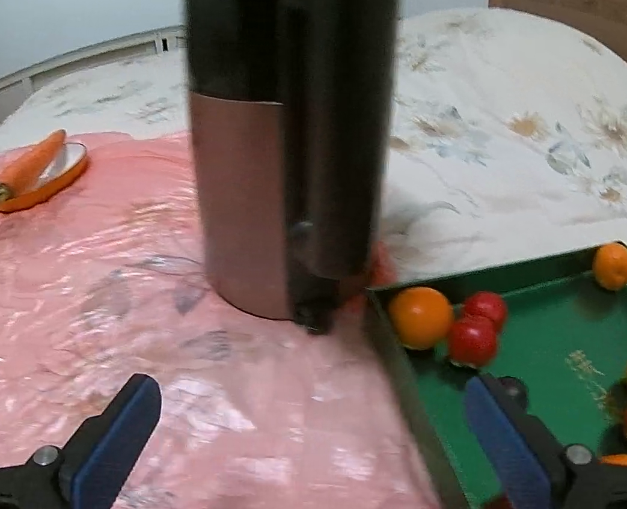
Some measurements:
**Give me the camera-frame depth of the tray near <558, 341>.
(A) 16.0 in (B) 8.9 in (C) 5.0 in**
(B)

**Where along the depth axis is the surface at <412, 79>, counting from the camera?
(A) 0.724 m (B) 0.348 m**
(A)

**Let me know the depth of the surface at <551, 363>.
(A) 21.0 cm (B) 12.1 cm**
(A)

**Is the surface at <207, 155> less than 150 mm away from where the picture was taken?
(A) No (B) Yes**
(A)

